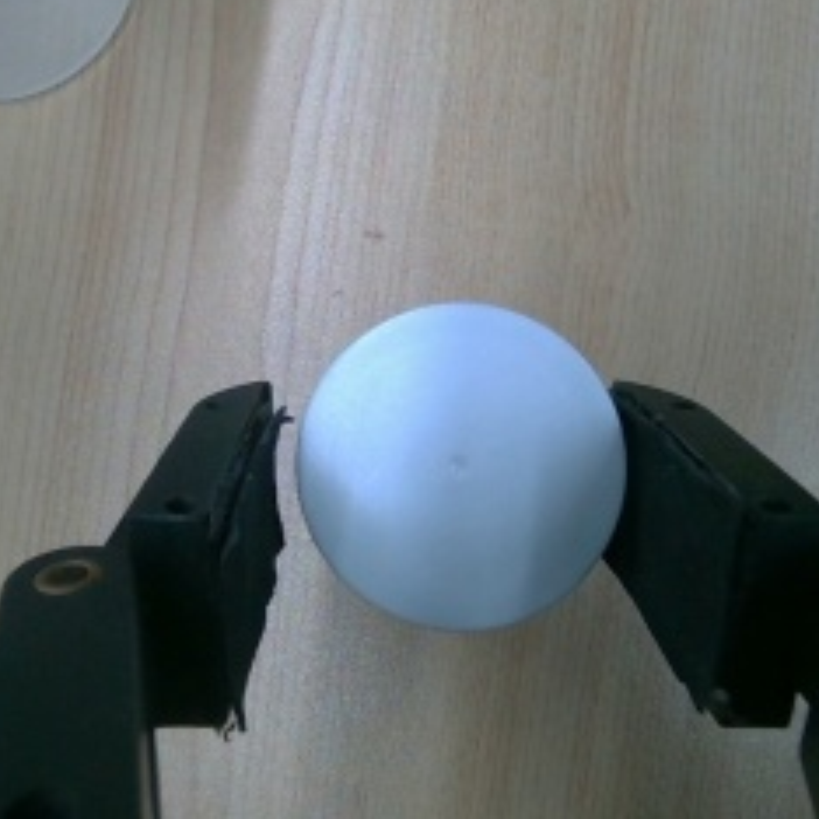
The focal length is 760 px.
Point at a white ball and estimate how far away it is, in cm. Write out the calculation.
Position in the image: (460, 435)
Edges: (299, 467), (624, 467)
Size in the image = 624 - 299 = 325 px
Physical size ≈ 3.9 cm
Distance from the camera = focal length · physical size / size in the image = 760 · 3.9 / 325 = 9.1 cm
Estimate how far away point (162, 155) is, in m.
0.15
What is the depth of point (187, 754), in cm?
14.9
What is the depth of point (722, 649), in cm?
7.4
